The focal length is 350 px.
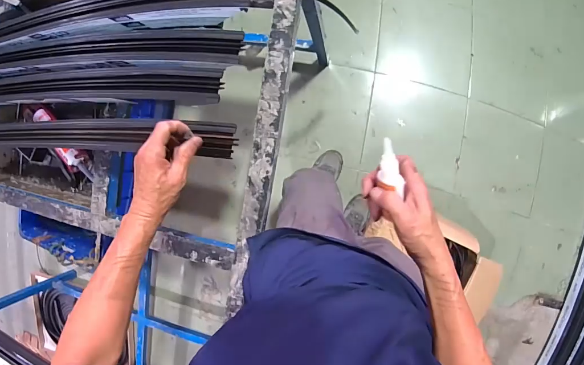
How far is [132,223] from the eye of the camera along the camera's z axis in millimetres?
419

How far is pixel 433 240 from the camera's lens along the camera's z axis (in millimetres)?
387

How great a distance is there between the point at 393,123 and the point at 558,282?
3.731ft

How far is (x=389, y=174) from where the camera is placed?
0.403 metres

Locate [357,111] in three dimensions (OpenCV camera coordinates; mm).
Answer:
(265, -283, 1361)

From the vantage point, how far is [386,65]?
1352 mm

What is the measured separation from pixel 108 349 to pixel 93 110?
58.7cm

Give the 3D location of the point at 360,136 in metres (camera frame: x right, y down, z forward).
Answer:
(0.273, -0.185, 1.373)

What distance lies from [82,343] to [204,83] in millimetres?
405

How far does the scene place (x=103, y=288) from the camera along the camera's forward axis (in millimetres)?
367

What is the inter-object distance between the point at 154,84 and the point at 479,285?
1216 mm

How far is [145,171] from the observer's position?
1.368ft

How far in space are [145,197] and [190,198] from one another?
112.9 centimetres

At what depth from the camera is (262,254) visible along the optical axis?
55.1 centimetres

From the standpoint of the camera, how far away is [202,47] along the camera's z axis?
1.695 feet

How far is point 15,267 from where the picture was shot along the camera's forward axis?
169.2cm

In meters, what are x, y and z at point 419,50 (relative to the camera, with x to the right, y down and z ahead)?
(0.545, -0.557, 1.330)
